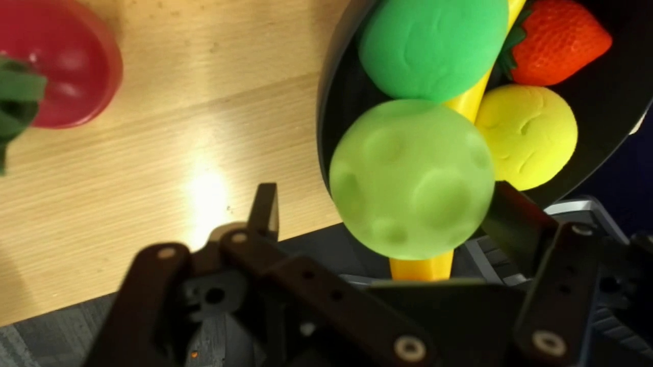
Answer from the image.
Where along the depth axis is point (x=178, y=131), counting from the camera?

8.2 in.

Point (x=80, y=253) is less than 6 in from camera, true?

no

Tell me the distance from the viewpoint to point (x=71, y=131).

The depth is 7.6 in.

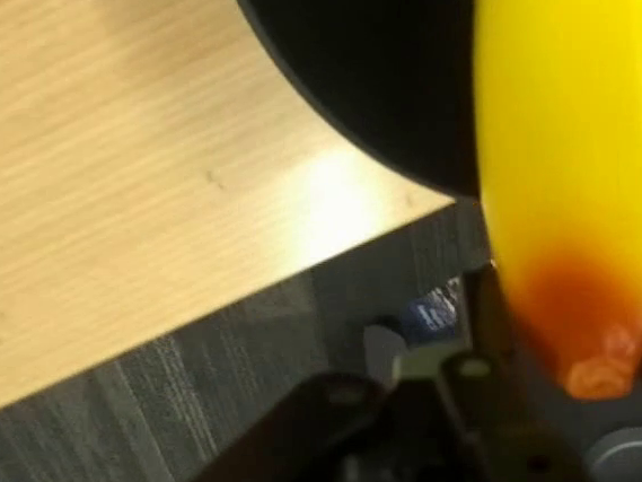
Where along the depth axis is point (x=34, y=269), counting from the camera?

11.5 in.

Point (x=375, y=71) is less than 4 in from camera, true?

no

Tell me the distance from the viewpoint to point (x=351, y=225).

The depth is 11.2 in.

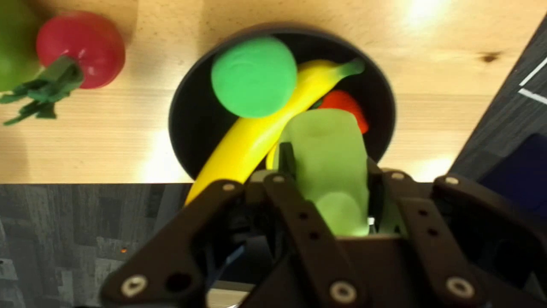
Where along the depth axis is point (x=141, y=38), counting from the camera?

9.7 in.

Point (x=470, y=93) is less than 20 in from camera, true?

yes

Tell me the distance from the viewpoint to point (x=179, y=262).

The depth is 3.3 in.

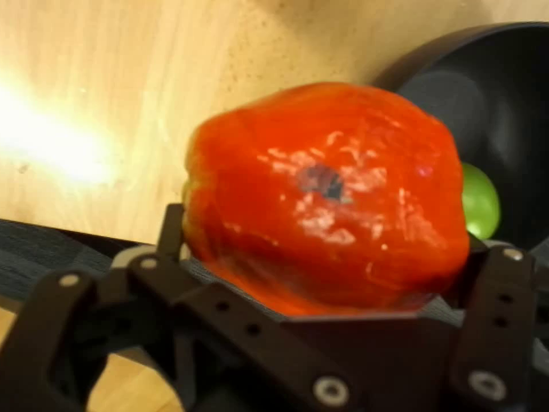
Where along the depth axis is point (x=453, y=46), counting from the camera?

8.4 in.

Point (x=79, y=187) is less than 20 in from camera, true?

yes

Tell me the distance from the viewpoint to point (x=146, y=23).

The depth is 9.1 in.

